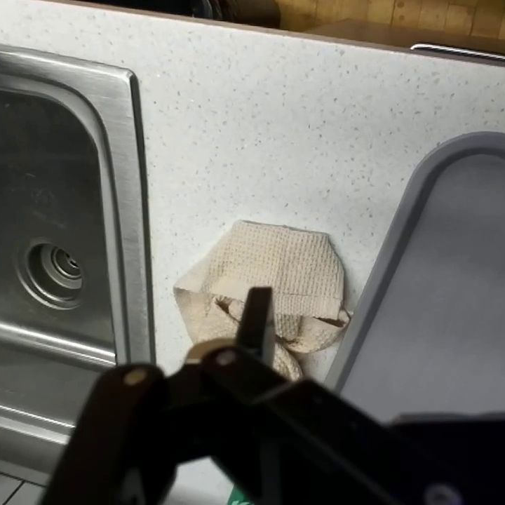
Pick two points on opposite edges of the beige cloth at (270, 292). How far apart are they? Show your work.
True span: about 14.8 cm
Opposite edges: (197, 264), (347, 321)
Span in the image = sqrt((347 - 197)^2 + (321 - 264)^2) = 160 px
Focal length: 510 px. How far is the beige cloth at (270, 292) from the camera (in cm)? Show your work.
Depth = focal length * true span / span in the image = 510 * 14.8 / 160 = 47.2 cm
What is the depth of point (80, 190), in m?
0.64
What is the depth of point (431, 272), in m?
0.44
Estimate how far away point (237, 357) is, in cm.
11.3
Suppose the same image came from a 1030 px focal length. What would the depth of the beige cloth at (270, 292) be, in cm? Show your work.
Depth = focal length * true span / span in the image = 1030 * 14.8 / 160 = 95.3 cm
